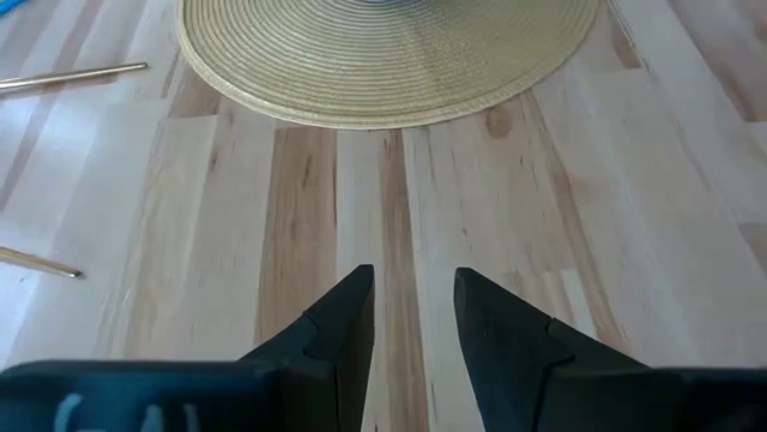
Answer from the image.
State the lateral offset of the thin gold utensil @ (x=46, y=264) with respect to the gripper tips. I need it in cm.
21.8 cm to the left
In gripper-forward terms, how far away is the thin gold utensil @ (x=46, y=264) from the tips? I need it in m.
0.113 m
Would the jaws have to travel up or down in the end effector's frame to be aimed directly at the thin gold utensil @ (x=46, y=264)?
down
